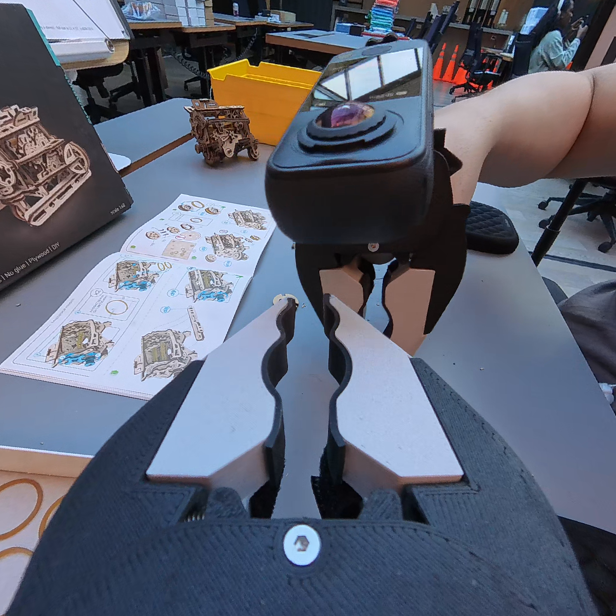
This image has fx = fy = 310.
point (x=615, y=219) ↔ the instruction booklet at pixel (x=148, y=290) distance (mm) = 3545
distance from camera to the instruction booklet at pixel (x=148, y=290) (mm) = 289
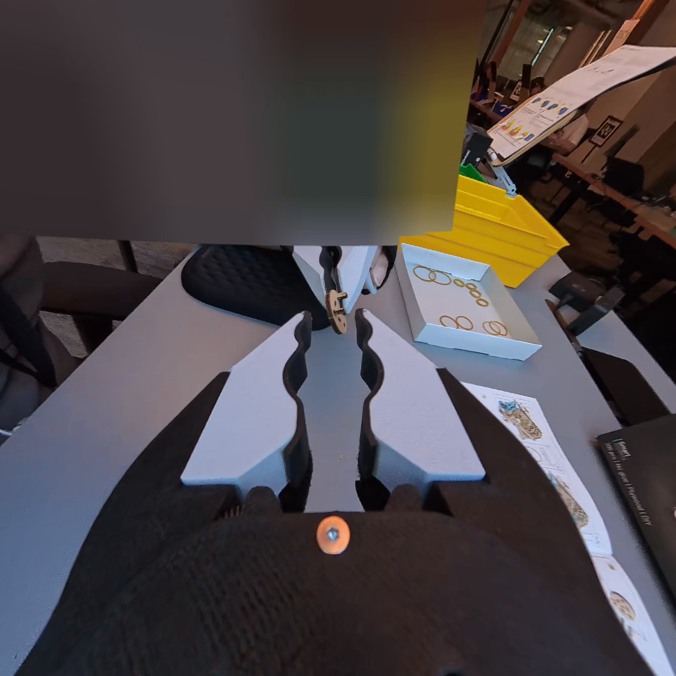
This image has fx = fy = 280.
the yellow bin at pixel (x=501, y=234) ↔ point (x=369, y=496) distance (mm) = 434
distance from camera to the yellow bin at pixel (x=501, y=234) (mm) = 448
